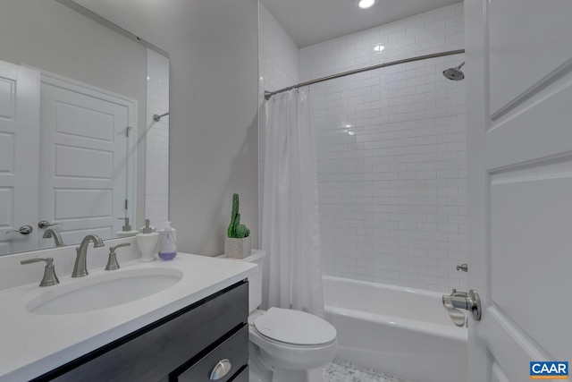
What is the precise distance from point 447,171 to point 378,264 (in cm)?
102

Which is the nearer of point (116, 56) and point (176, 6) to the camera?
point (116, 56)

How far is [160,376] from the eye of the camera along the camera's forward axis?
24.5 inches

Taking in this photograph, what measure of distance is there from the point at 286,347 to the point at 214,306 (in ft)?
1.91

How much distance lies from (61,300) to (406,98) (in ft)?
8.65

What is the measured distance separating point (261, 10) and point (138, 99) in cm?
152

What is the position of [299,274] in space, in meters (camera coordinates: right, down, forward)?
(0.10, 0.58, 1.77)

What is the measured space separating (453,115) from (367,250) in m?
1.40

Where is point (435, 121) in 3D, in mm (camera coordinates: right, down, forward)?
(1310, -610, 2197)

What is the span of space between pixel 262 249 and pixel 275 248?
12 centimetres

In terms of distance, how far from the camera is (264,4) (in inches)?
83.7

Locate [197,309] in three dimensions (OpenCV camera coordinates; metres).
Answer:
(-0.26, 0.35, 0.74)

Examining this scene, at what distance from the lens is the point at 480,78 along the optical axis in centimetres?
61

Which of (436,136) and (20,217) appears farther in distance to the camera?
(436,136)

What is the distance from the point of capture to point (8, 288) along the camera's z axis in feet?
2.47

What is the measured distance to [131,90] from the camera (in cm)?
115

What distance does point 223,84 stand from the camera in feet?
5.63

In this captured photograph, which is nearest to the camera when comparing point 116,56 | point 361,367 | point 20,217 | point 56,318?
point 56,318

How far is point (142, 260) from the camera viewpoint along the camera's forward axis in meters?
1.09

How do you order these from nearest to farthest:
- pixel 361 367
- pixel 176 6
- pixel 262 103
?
pixel 176 6 < pixel 361 367 < pixel 262 103

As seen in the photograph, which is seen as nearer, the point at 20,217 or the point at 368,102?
the point at 20,217

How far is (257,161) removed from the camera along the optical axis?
6.83 feet

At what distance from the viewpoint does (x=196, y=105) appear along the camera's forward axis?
150cm
